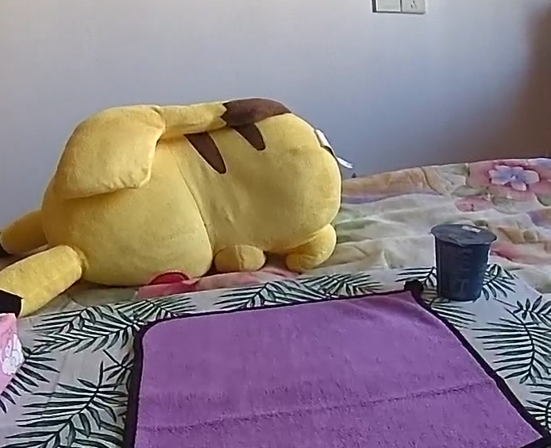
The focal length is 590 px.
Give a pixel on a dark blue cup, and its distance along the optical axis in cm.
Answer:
[461, 263], 57.9 cm

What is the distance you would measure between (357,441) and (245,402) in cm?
9.3

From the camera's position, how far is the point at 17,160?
1659mm

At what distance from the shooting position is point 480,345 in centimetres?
49.6

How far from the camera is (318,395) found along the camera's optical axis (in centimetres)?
42.3

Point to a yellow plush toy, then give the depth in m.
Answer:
(192, 194), 0.724 m

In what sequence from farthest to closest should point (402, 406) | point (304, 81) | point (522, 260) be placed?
point (304, 81)
point (522, 260)
point (402, 406)

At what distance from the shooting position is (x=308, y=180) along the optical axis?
0.74 meters

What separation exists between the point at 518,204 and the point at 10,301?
32.36 inches

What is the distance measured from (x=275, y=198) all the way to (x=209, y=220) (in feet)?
0.28

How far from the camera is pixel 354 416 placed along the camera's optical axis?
1.303 ft

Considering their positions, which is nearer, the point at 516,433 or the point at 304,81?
the point at 516,433

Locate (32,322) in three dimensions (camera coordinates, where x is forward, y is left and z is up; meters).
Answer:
(0.586, 0.258, -0.097)

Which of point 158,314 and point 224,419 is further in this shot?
point 158,314

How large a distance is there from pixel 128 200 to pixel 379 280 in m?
0.30

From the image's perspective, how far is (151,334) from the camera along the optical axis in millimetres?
537

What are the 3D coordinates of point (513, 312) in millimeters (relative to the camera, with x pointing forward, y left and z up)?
(561, -241, -81)

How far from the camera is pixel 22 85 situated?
1.60 meters

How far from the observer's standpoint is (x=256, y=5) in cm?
167.0

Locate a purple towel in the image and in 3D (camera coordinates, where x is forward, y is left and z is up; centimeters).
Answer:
(313, 392), at (43.0, -2.9, -12.5)
